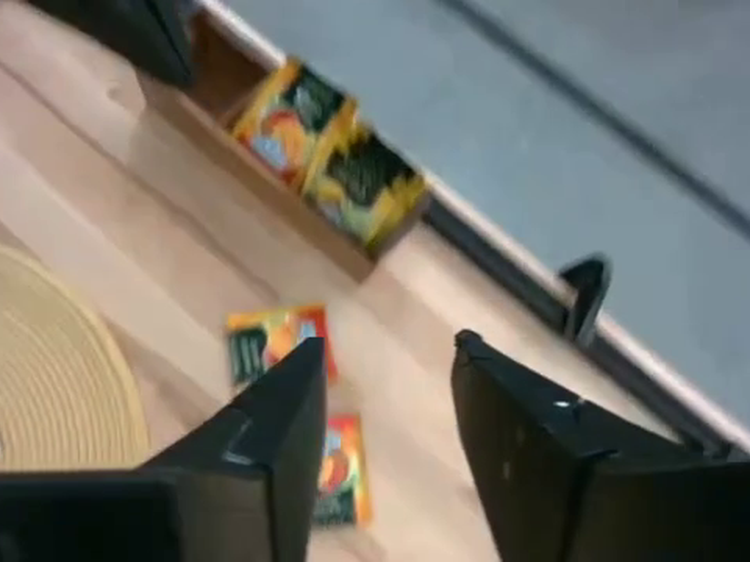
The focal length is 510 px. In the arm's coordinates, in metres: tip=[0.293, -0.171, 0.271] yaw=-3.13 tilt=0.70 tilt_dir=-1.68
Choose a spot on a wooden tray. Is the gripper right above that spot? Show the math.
Wooden tray: at (202, 108)
Where the gripper would land: (328, 425)
Error right in the image ~ -0.110 m
Error up in the image ~ 0.252 m
Image right, in the arm's axes = (cos(yaw), sin(yaw)) = (cos(-3.13), sin(-3.13)) = (-1.000, -0.012)
Image up, in the arm's axes = (-sin(yaw), cos(yaw)) = (0.012, -1.000)
Move = error right * image right + error up * image up = -0.110 * (-1.000, -0.012) + 0.252 * (0.012, -1.000) = (0.113, -0.251) m
Goal = tip + move = (0.293, -0.171) + (0.113, -0.251) = (0.406, -0.422) m
Distance to move = sqrt(0.113**2 + (-0.251)**2) = 0.275 m
Lined up (within 0.02 m)? 0.275 >= 0.02, so no
